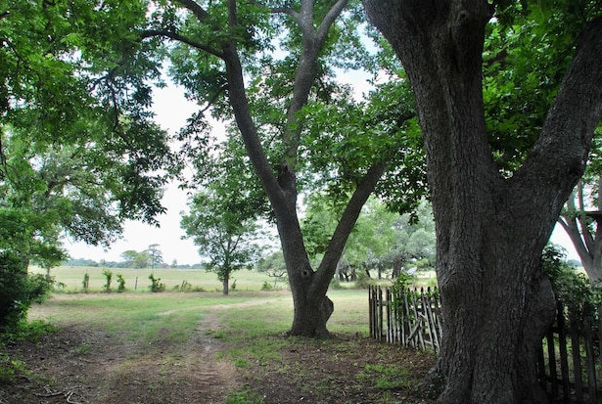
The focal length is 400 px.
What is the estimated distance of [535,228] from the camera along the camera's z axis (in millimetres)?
4486

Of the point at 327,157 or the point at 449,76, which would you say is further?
the point at 327,157

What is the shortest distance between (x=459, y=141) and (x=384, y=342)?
6.66 meters

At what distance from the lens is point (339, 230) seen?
1074cm

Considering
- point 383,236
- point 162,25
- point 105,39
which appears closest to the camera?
point 105,39

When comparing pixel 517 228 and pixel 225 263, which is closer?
pixel 517 228

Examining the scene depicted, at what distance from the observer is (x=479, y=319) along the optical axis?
4.61m

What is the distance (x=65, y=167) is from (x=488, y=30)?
18886mm

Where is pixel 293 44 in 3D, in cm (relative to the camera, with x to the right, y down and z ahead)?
(-26, -529, 1361)

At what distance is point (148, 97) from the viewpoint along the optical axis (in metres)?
10.3

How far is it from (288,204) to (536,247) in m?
7.04

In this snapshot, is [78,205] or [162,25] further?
[78,205]

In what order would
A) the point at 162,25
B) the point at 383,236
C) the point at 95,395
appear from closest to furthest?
the point at 95,395 < the point at 162,25 < the point at 383,236

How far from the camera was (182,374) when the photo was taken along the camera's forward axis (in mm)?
6881

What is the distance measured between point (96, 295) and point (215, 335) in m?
18.6

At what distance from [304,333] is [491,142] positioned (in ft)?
22.5

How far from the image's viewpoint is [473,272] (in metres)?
4.60

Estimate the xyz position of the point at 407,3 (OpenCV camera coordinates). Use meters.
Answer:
(1.18, -2.19, 4.47)

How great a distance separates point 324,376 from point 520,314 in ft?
11.1

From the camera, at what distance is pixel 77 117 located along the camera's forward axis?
265 inches

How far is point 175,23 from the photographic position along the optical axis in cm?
1001

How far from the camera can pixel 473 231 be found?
465 cm

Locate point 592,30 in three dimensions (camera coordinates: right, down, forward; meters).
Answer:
(3.11, -1.83, 4.31)
